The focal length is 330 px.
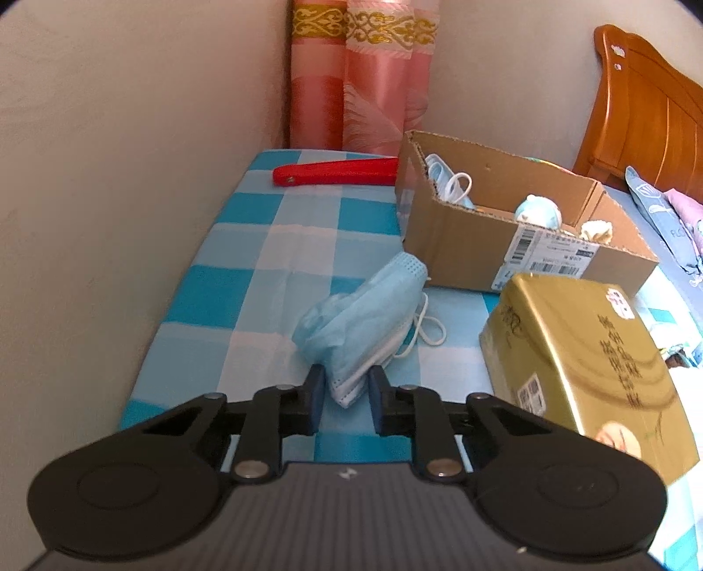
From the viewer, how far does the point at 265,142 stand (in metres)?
0.403

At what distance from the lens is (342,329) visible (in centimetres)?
14.5

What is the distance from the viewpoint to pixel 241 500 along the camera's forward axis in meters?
0.051

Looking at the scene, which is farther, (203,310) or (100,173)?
(203,310)

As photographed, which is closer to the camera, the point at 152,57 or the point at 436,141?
the point at 152,57

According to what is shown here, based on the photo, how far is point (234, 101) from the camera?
265 mm

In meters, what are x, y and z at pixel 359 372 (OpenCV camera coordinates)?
(0.005, 0.035, 0.148)

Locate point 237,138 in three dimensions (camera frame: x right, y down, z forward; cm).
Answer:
(-11.4, -16.4, 29.9)

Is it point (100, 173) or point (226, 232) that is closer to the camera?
point (100, 173)

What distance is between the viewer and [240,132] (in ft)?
0.998

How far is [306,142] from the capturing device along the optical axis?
0.511 m

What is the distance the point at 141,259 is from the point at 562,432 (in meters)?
0.209

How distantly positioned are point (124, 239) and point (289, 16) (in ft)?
1.561

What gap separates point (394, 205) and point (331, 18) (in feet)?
1.111

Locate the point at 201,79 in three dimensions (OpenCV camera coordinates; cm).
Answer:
(-11.0, -16.3, 18.9)

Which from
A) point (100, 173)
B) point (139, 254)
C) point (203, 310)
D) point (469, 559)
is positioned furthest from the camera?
point (203, 310)

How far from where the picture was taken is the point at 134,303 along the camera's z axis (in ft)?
0.524

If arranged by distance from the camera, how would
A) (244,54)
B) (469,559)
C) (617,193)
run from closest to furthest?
(469,559), (244,54), (617,193)

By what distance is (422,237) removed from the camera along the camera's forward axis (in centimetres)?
19.7

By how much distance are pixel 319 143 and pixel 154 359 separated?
0.456 metres

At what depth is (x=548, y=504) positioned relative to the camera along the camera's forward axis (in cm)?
4.3

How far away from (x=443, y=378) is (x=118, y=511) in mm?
168

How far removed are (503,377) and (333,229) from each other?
177 millimetres
